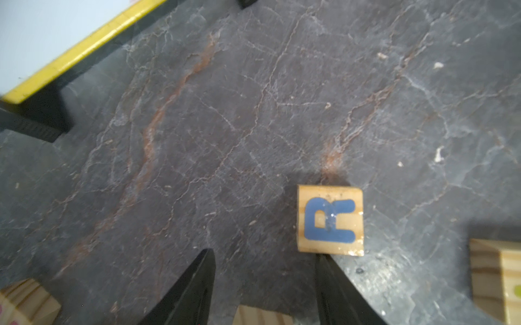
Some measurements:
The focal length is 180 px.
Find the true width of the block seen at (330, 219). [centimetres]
It's about 2.9 centimetres across.
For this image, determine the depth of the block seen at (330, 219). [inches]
Maybe 3.3 inches.
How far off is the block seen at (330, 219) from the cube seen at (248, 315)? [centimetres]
roughly 6.3 centimetres
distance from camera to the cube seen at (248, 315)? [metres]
It's roughly 0.093 metres from the lens.
